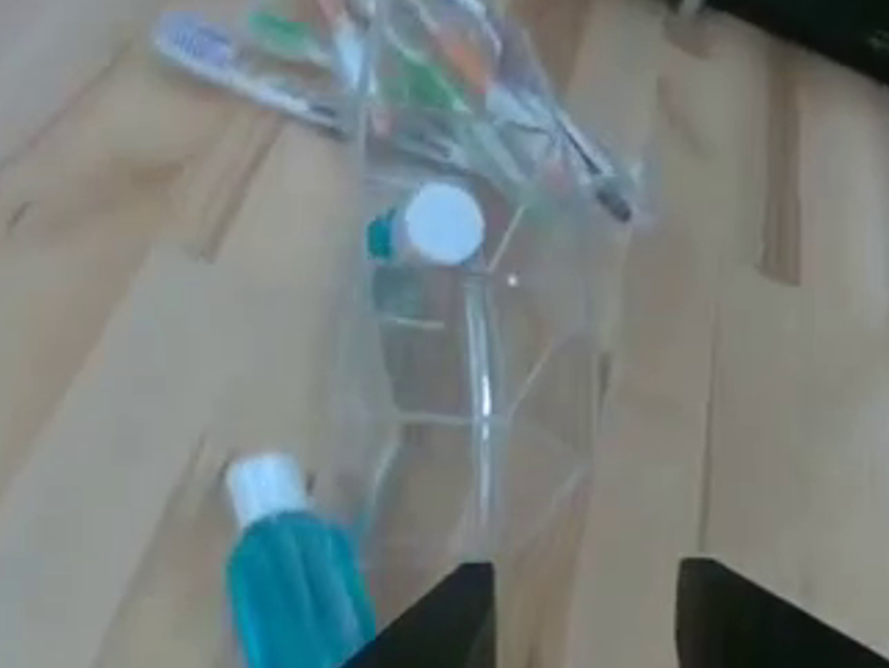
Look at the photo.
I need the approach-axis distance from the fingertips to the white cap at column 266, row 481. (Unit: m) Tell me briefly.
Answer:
About 0.155 m along the axis.
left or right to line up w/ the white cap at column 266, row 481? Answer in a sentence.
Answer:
Pretty sure it's left.
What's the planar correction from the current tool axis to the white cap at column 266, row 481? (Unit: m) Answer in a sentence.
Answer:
You'd move 0.086 m to the left and 0.050 m down.
